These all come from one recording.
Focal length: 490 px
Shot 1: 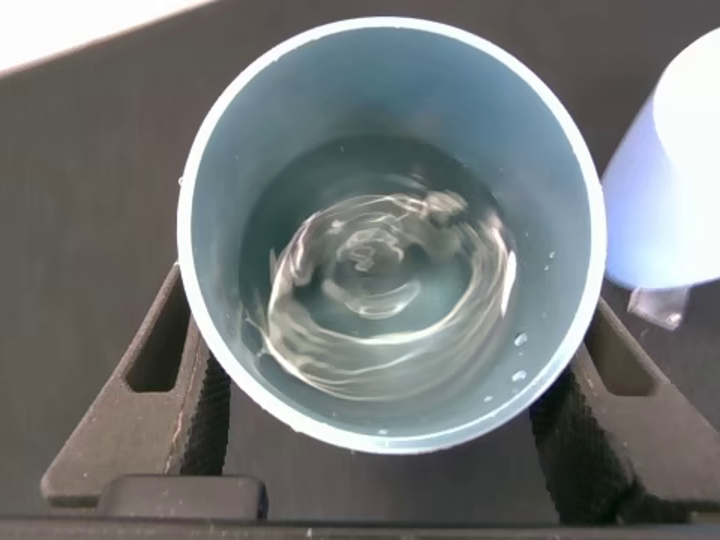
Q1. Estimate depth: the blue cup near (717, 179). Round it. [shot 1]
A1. 16 cm.

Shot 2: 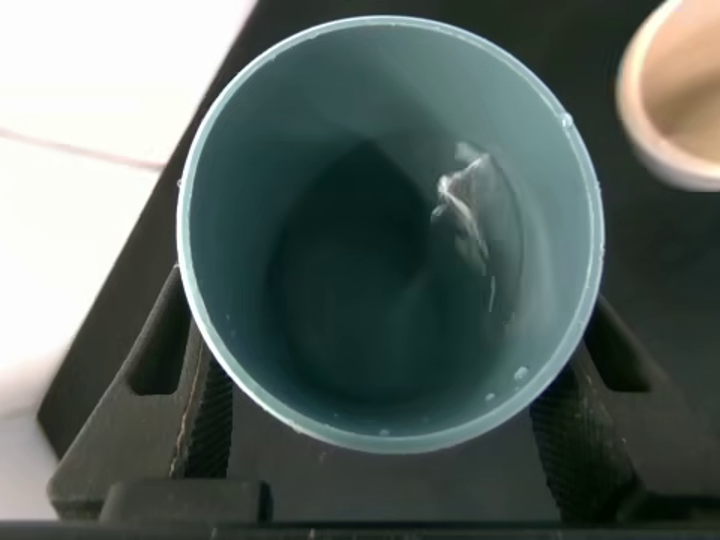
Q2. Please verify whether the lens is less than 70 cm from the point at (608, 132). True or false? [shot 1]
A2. True.

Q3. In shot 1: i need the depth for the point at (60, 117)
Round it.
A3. 32 cm.

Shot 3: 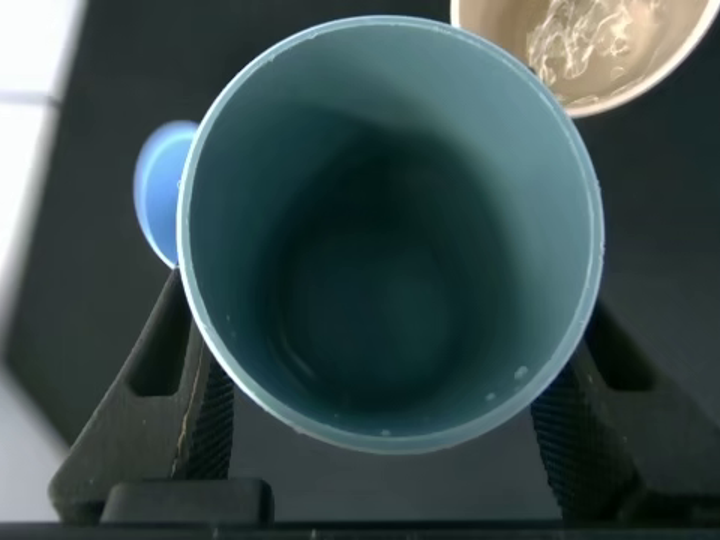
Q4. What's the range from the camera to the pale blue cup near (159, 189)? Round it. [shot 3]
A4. 26 cm.

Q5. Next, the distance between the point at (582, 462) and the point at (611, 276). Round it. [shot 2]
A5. 23 cm.

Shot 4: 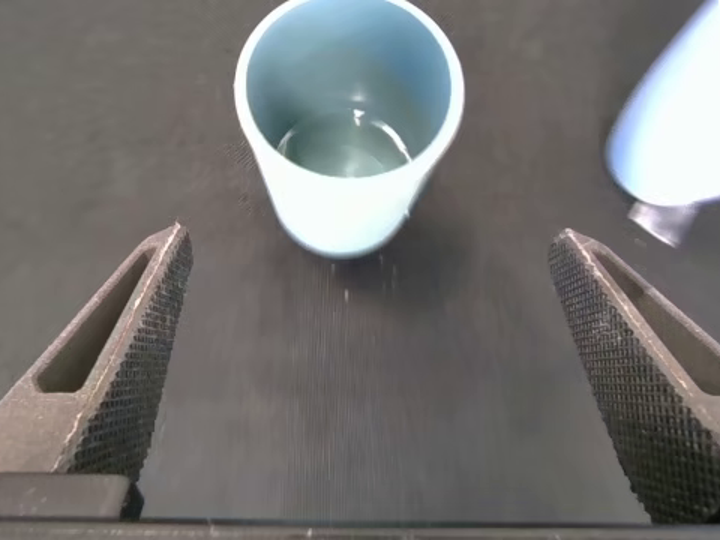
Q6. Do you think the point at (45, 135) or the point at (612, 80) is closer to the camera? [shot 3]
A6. The point at (612, 80).

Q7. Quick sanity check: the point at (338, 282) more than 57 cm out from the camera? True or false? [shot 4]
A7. False.

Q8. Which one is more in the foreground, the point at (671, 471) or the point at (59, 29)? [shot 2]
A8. The point at (671, 471).

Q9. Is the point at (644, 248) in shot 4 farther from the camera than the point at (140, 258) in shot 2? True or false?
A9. False.

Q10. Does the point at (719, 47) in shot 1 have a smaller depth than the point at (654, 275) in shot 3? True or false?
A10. True.

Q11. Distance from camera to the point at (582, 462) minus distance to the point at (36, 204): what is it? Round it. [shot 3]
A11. -40 cm.

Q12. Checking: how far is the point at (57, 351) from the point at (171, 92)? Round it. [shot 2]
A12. 35 cm.

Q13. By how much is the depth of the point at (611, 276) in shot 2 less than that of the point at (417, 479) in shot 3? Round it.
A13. 5 cm.

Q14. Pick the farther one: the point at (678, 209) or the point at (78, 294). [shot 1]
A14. The point at (78, 294).

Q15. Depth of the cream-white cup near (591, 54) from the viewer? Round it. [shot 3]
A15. 23 cm.

